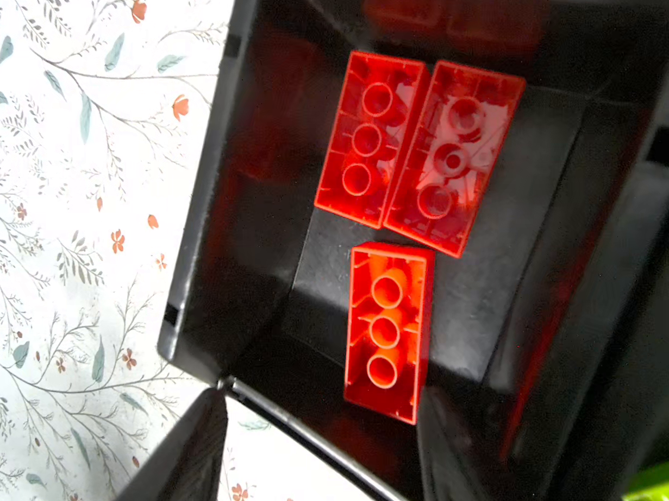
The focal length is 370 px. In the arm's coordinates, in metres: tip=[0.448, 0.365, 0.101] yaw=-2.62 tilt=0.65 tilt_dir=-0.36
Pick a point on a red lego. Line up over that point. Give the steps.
Red lego: at (391, 272)
Where the gripper would land: (392, 340)
Gap right in the picture ≈ 0.000 m
Gap up in the picture ≈ 0.026 m
Picture right, in the arm's axes = (cos(yaw), sin(yaw)) = (cos(-2.62), sin(-2.62)) = (-0.867, -0.498)
Picture up, in the arm's axes = (-sin(yaw), cos(yaw)) = (0.498, -0.867)
Move = gap right × picture right + gap up × picture up = 0.000 × (-0.867, -0.498) + 0.026 × (0.498, -0.867) = (0.013, -0.023) m
Target = tip + move = (0.448, 0.365) + (0.013, -0.023) = (0.461, 0.342) m
Distance to move = √(0.013² + (-0.023)²) = 0.026 m
Lined up to begin with (within 0.02 m)? 0.026 ≥ 0.02, so no
